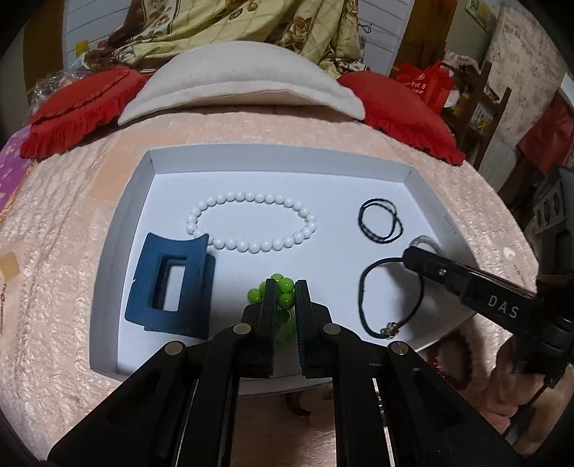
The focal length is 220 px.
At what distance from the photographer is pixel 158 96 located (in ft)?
0.848

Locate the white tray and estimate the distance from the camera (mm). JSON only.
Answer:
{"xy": [108, 273], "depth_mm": 116}

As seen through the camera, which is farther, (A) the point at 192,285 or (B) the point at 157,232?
(B) the point at 157,232

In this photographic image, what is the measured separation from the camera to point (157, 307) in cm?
12.2

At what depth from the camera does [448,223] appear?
0.700ft

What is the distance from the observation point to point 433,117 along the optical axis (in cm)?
39.2

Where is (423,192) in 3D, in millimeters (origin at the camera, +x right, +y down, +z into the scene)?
(187, -58, 251)

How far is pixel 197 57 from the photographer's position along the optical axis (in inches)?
10.85

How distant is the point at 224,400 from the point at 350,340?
49 millimetres

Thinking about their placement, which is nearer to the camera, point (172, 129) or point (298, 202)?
point (298, 202)

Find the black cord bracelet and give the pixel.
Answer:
[391, 295]

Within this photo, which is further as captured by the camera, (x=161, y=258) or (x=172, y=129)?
(x=172, y=129)

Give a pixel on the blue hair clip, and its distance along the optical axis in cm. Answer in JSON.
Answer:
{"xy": [172, 284], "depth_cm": 14.4}

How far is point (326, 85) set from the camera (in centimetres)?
31.3

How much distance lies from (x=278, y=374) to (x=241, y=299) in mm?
57

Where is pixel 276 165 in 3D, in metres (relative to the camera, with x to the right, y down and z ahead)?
(-0.008, -0.077, 0.232)

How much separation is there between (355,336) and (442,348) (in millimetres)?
150

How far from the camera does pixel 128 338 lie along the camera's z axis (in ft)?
0.367

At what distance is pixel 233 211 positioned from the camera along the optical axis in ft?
0.637

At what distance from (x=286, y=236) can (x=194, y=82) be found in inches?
11.59
